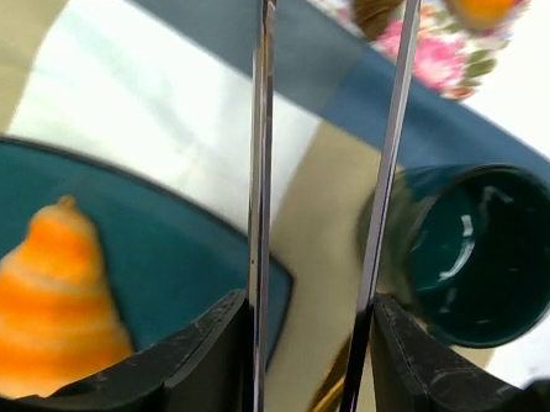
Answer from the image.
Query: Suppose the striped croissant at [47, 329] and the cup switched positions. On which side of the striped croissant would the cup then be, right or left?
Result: Left
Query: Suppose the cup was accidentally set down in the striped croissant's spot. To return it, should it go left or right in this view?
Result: Right
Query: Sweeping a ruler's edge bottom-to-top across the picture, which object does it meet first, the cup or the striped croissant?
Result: The striped croissant
